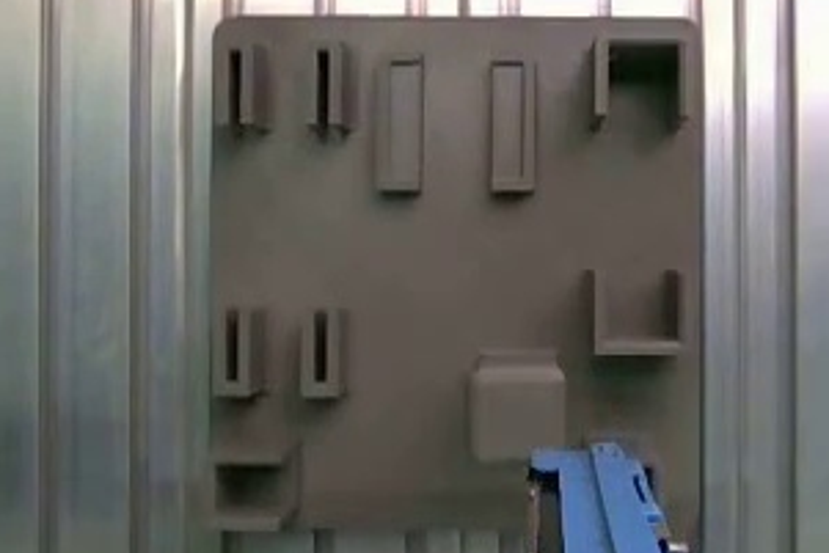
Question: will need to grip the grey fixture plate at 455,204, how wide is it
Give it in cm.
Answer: 20.2

